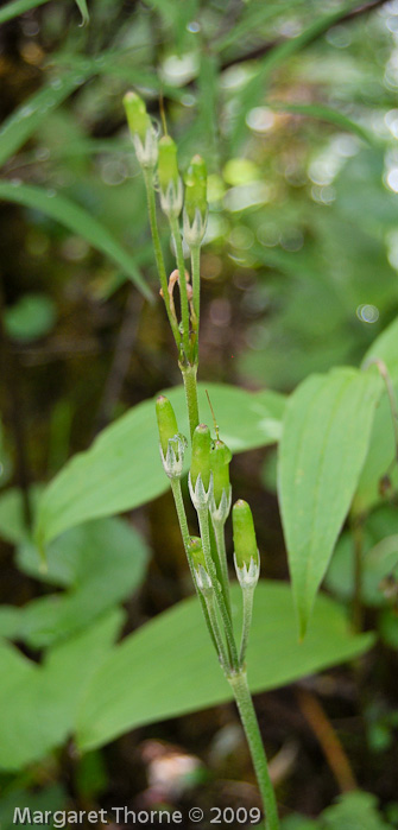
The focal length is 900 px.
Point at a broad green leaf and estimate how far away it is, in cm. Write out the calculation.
Location: (194, 667)
Opposite edges: (82, 705), (343, 618)
Size in the image = √((343 − 82)² + (705 − 618)²) = 275 px
Physical size ≈ 5.4 cm
Distance = focal length × physical size ÷ size in the image = 900 × 5.4 ÷ 275 = 17.7 cm
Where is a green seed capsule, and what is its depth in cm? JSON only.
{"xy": [244, 534], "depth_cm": 11.1}
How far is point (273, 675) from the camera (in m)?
0.171
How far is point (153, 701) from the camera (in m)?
0.168
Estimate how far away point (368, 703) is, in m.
0.203
